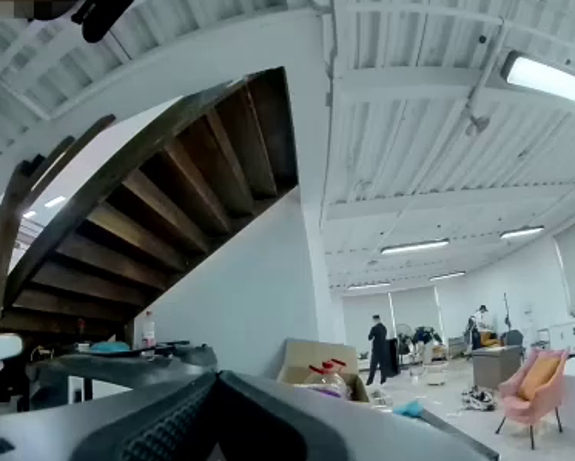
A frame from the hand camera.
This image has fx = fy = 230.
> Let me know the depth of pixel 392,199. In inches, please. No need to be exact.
Maybe 116 in.
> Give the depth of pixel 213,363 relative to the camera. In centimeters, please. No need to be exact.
145 cm.
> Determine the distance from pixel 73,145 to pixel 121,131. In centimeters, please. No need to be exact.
Roughly 33 cm.
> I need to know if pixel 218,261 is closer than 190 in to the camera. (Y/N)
Y
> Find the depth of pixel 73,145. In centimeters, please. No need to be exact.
Maybe 98 cm.
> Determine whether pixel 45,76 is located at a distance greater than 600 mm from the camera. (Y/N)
Y
